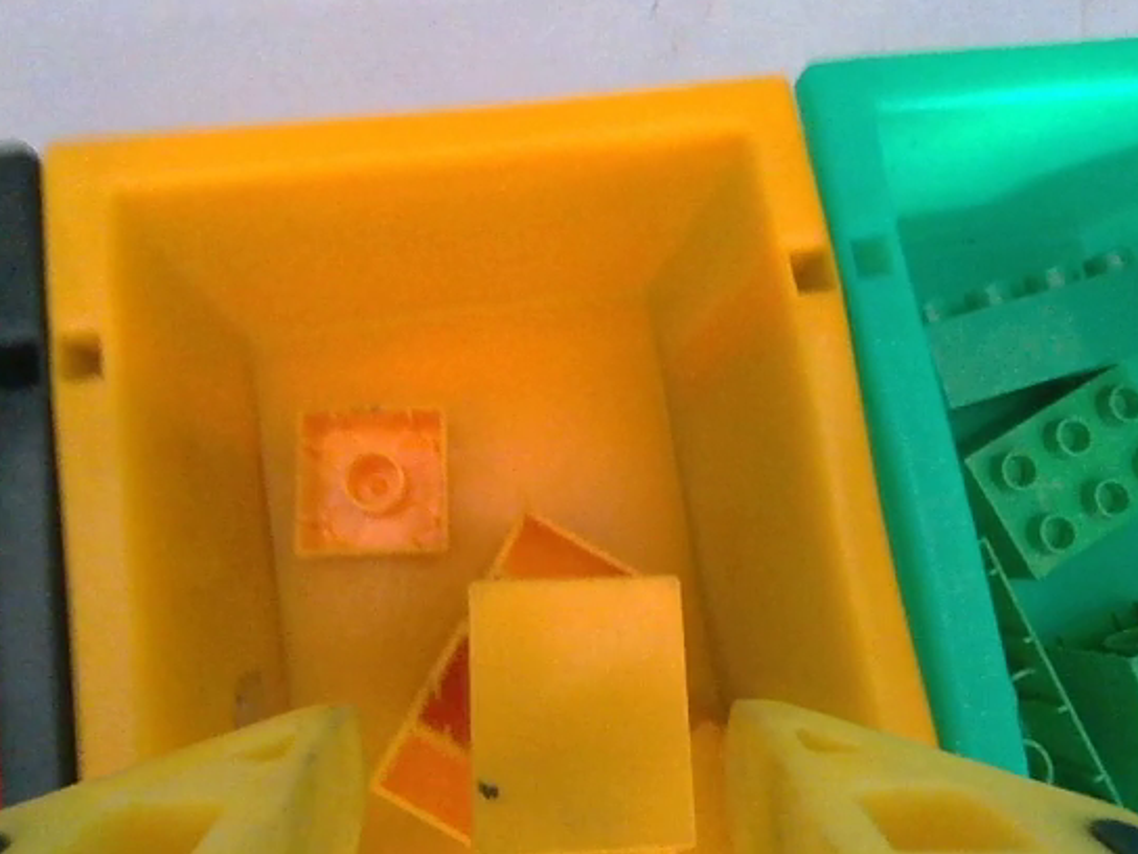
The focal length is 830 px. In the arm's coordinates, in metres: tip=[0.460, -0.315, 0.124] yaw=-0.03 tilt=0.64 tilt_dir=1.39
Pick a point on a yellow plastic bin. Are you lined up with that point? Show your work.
Yellow plastic bin: pixel (404, 126)
Spot straight below the gripper: (527, 716)
Error right in the picture ~ -0.018 m
Error up in the picture ~ 0.090 m
Picture right, in the arm's axes = (cos(yaw), sin(yaw)) = (cos(-0.03), sin(-0.03)) = (1.000, -0.030)
Picture up, in the arm's axes = (-sin(yaw), cos(yaw)) = (0.030, 1.000)
Move = error right * picture right + error up * picture up = -0.018 * (1.000, -0.030) + 0.090 * (0.030, 1.000) = (-0.015, 0.091) m
New position = tip + move = (0.460, -0.315) + (-0.015, 0.091) = (0.445, -0.224) m
Distance to move = sqrt((-0.015)**2 + 0.091**2) = 0.092 m
Lined up (within 0.02 m)? 0.092 >= 0.02, so no
